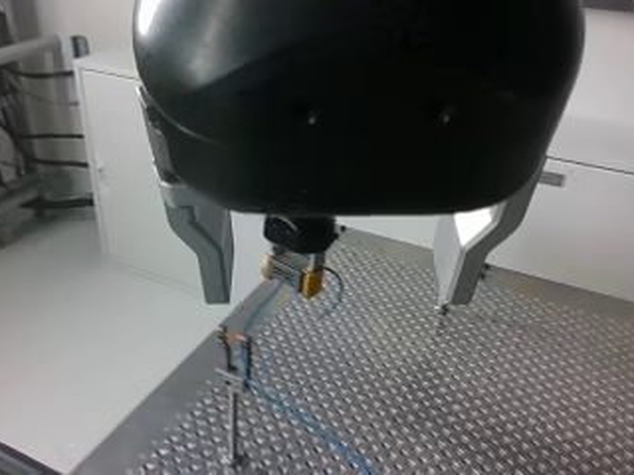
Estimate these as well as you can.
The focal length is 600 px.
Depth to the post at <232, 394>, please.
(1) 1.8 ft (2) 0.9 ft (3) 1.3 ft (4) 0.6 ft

(1) 1.8 ft

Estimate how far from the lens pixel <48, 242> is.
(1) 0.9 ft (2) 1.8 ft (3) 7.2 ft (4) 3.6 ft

(3) 7.2 ft

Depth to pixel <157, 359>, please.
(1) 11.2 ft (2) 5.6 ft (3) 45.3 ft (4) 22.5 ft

(2) 5.6 ft

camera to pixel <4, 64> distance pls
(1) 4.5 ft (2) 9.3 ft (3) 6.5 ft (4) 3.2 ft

(3) 6.5 ft

